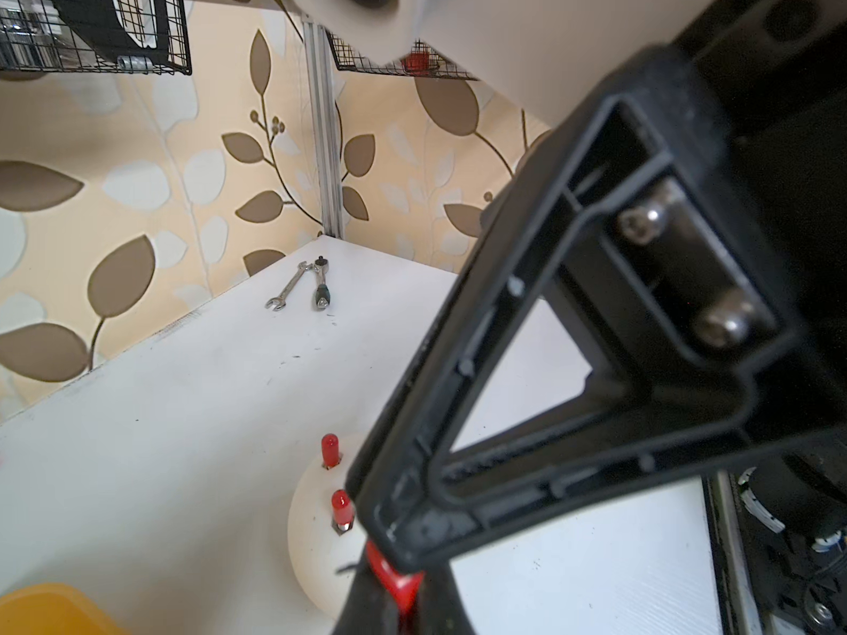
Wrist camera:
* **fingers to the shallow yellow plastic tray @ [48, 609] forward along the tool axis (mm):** 65
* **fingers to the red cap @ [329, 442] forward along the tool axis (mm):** 118
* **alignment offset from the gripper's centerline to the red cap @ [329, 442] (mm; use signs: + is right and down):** (-52, 96)
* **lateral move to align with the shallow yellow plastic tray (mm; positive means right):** -235
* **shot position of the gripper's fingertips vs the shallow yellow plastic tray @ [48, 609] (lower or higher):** higher
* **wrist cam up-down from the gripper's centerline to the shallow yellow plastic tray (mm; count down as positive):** 181
